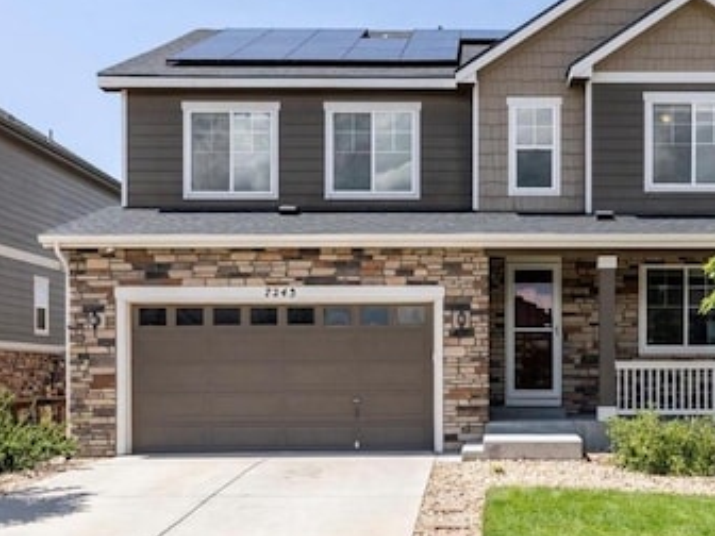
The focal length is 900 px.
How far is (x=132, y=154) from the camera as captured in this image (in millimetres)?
14957

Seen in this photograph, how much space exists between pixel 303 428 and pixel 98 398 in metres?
2.94

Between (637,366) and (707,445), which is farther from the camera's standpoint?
(637,366)

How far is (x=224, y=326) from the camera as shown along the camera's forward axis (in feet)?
44.0

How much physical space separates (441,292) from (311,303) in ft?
6.22

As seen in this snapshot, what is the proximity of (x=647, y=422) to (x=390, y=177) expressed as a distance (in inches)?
227

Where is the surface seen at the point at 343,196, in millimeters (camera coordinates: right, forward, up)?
(-214, 14669, 1165)

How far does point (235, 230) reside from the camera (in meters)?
13.2

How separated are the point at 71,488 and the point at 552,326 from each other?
7.43 meters

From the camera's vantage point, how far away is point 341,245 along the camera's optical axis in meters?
12.9

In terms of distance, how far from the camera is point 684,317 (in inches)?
555

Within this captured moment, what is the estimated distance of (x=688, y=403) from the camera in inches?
517

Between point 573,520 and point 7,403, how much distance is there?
29.1ft

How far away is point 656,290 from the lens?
14.2 m

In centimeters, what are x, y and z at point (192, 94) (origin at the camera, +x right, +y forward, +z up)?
(-267, 1487, 284)

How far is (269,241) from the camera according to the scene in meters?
12.9

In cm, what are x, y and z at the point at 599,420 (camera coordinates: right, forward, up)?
(347, 1278, -219)

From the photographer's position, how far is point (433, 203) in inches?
574

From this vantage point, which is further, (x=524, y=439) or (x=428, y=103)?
(x=428, y=103)

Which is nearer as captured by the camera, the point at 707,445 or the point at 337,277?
the point at 707,445

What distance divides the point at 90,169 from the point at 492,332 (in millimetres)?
13417
